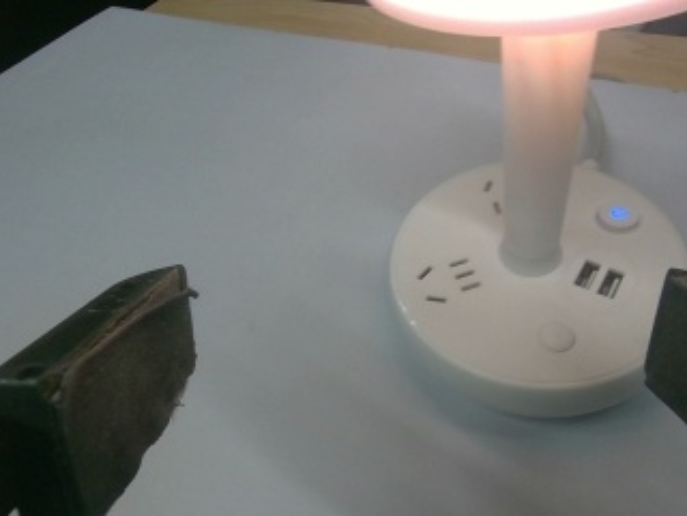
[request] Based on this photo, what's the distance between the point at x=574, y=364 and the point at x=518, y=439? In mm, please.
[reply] 38
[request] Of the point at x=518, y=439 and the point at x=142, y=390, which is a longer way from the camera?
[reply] point at x=518, y=439
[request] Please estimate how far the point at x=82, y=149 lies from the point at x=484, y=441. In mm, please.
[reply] 359
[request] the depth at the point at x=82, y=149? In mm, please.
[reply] 373
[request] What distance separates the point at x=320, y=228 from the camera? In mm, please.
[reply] 261
